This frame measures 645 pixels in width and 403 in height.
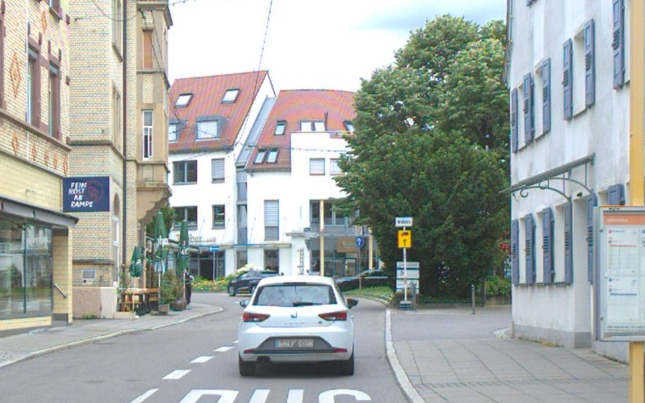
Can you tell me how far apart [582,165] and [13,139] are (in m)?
13.4

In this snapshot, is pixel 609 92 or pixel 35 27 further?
pixel 35 27

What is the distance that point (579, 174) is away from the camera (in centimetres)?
1992

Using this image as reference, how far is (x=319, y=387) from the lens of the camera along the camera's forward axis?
15.3 m

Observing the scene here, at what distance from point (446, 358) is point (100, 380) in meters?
5.69

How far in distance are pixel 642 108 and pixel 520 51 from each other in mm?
17238

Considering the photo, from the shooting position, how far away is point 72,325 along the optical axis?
31288mm

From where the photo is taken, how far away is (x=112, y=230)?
38.1 m

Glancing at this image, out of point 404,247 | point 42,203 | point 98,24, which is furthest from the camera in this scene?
point 404,247

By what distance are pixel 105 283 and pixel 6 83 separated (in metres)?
12.8

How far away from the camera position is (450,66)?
56.0 metres

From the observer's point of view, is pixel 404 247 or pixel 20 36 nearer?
pixel 20 36

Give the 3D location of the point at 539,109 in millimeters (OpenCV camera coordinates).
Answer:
(4265, -1732, 23205)

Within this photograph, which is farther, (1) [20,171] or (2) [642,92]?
(1) [20,171]

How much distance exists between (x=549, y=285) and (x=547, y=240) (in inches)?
34.0

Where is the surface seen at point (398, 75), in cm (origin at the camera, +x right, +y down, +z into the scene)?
(382, -608, 5906)

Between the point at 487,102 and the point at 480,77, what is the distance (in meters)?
1.18

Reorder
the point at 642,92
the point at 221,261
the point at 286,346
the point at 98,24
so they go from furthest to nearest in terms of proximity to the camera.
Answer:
1. the point at 221,261
2. the point at 98,24
3. the point at 286,346
4. the point at 642,92

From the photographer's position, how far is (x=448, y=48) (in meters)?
60.5

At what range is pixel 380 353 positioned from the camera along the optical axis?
860 inches

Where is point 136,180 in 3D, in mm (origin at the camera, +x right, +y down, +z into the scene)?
(-6974, -768, 42603)

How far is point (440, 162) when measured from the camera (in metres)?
41.9

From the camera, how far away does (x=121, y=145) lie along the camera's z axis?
41.2 m
